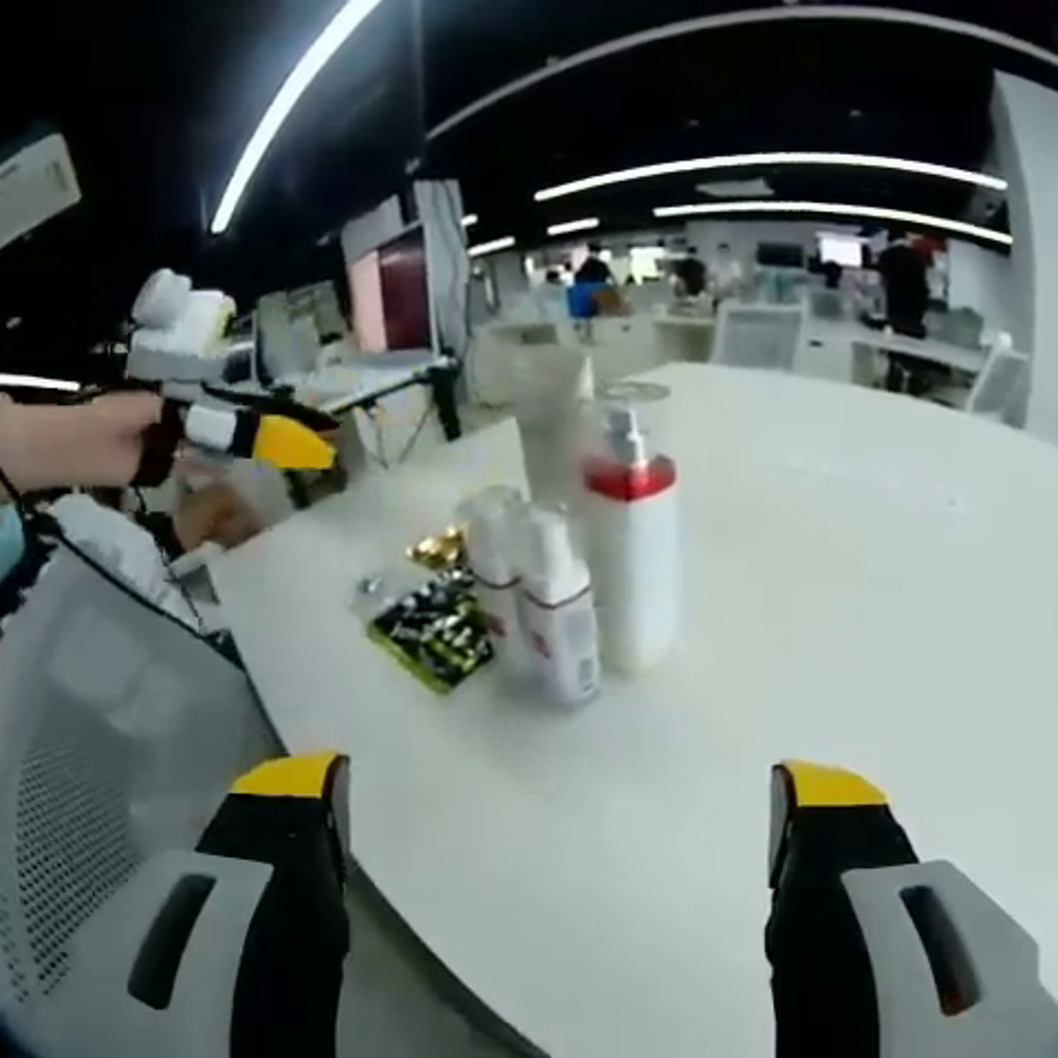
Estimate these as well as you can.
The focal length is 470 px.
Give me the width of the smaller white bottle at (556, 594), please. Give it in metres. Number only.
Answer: 0.035
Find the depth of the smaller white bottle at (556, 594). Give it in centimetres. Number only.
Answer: 21.1
